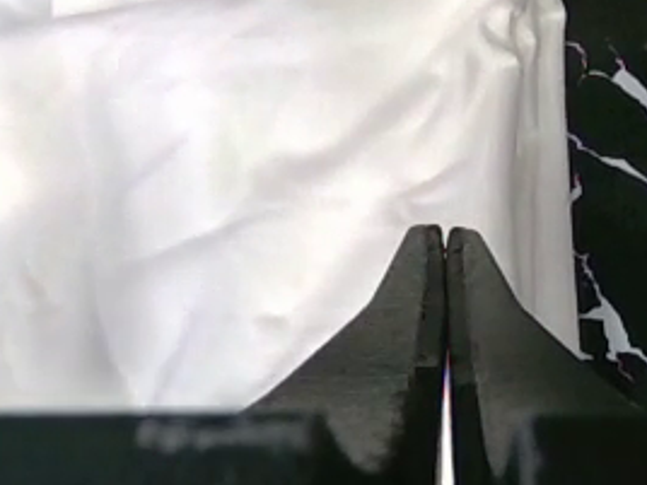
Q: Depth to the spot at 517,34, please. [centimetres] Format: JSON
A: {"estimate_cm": 25.7}
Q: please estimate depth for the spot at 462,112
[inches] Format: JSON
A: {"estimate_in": 10.0}
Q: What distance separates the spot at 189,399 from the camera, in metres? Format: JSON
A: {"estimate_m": 0.274}
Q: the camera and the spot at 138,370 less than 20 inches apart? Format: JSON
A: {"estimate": true}
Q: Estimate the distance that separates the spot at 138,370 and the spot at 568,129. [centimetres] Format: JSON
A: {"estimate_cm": 14.2}
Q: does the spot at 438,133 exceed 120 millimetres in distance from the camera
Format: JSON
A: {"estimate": true}
